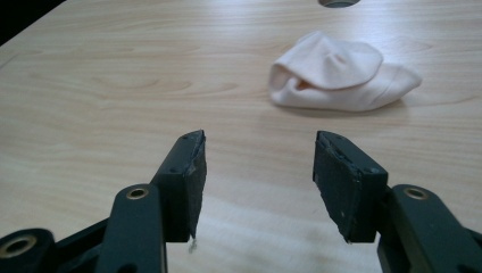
What is the longest dimension of the white fabric?
(A) 10.2 cm
(B) 18.7 cm
Answer: A
